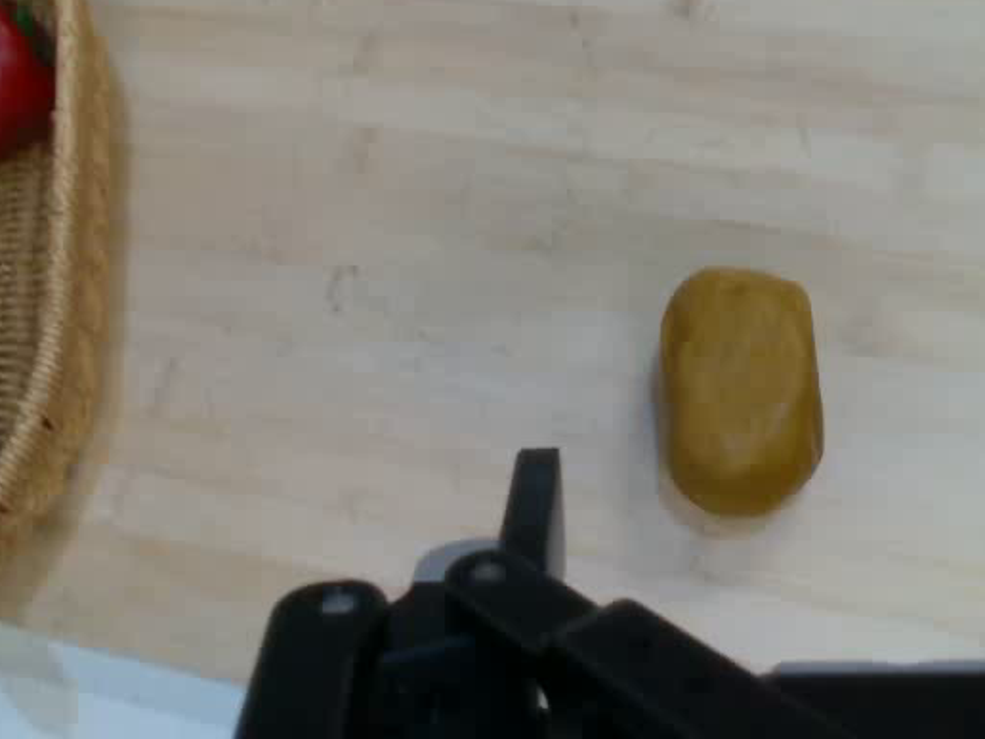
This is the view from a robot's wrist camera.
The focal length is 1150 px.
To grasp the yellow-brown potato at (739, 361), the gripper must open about 2 in.
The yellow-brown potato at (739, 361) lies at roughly 16 in from the camera.
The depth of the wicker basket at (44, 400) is 17 in.
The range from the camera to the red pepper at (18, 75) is 19 in.
